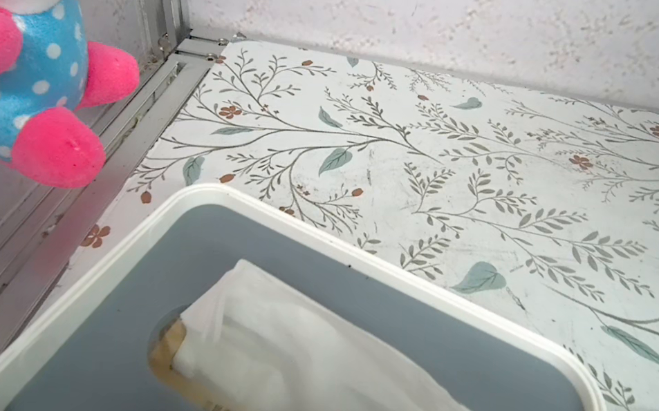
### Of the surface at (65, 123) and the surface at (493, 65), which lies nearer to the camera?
the surface at (65, 123)

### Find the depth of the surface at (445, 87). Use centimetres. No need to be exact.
37 cm

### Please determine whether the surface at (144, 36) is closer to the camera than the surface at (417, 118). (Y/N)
N

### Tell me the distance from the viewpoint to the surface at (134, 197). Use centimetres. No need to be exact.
28 cm

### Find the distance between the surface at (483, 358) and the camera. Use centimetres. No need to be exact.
16 cm

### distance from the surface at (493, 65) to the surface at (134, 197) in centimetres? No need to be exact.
32 cm

